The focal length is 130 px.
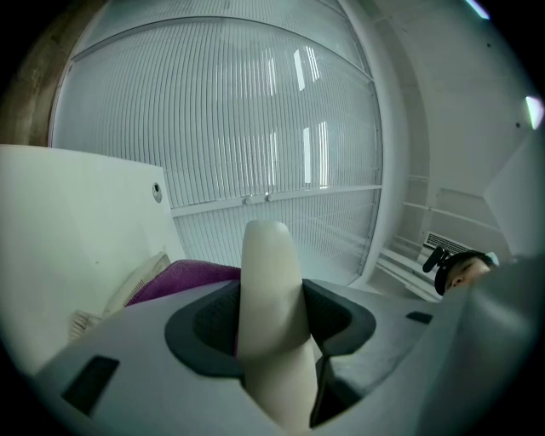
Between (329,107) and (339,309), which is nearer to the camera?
(339,309)

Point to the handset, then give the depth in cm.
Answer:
(270,272), 10.1 cm

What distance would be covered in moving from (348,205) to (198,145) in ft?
3.386

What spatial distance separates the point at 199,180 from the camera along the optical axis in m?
0.468

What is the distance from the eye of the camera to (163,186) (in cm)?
39.4

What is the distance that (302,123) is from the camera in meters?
0.588

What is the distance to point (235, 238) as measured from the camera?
60.7 cm

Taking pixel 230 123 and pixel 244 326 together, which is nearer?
pixel 244 326

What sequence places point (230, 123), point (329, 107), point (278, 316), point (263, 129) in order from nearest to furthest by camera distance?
point (278, 316) < point (230, 123) < point (263, 129) < point (329, 107)

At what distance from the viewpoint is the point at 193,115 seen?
0.384 m

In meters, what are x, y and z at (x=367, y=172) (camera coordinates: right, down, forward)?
(0.816, -0.393, 0.948)

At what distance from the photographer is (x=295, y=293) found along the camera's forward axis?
0.097 metres

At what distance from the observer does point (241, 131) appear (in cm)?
48.3

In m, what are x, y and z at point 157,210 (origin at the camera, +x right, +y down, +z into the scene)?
(-0.370, -0.021, 0.327)

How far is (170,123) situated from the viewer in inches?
13.91

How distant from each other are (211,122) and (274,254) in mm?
581

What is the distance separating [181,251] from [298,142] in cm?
76.8

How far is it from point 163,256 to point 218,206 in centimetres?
34.1
